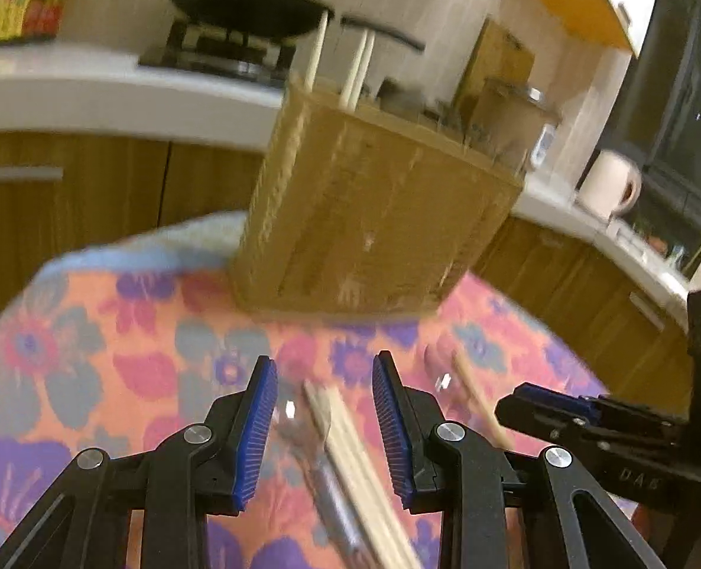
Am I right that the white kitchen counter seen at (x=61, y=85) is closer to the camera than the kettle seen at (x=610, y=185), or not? yes
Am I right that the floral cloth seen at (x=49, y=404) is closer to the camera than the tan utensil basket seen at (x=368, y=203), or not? yes
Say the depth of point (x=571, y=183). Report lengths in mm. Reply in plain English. From the lens, point (x=571, y=183) is about 1378 millimetres away.
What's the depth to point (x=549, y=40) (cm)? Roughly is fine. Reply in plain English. Relative to the camera, point (x=549, y=40) sits at a depth of 106 centimetres.
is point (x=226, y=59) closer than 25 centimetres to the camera no
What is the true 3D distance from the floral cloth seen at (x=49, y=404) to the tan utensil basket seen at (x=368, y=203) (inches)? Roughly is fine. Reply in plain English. The Euclidean distance from the floral cloth seen at (x=49, y=404) to the tan utensil basket seen at (x=368, y=203) measures 8 inches.
